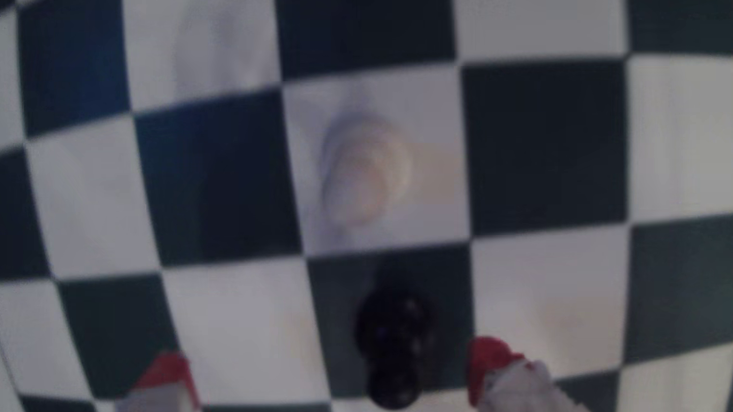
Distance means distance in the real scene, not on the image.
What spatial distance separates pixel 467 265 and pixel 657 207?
47mm

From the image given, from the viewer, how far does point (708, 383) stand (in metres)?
0.14

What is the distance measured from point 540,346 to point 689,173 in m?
0.06

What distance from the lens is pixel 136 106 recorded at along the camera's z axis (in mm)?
127

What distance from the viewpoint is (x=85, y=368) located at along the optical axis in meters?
0.15

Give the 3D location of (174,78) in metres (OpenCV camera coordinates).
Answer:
(-0.044, -0.029, 0.125)

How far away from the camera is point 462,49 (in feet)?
0.39

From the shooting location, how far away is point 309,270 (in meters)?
0.14

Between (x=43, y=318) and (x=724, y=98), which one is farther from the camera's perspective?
(x=43, y=318)

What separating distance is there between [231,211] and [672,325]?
112 mm

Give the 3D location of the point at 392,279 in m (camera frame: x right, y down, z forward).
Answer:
(0.006, 0.017, 0.134)

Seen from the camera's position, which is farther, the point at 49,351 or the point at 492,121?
the point at 49,351

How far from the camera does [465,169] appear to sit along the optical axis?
127 mm

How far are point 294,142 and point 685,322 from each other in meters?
0.11

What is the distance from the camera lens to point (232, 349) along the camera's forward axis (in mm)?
142

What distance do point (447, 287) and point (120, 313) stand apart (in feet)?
0.28

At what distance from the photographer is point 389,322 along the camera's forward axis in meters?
0.12

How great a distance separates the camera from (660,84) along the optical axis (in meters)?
0.12

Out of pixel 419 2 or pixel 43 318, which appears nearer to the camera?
pixel 419 2

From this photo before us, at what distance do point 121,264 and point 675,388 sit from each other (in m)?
0.15

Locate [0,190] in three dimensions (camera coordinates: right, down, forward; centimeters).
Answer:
(-10.6, -0.6, 13.5)
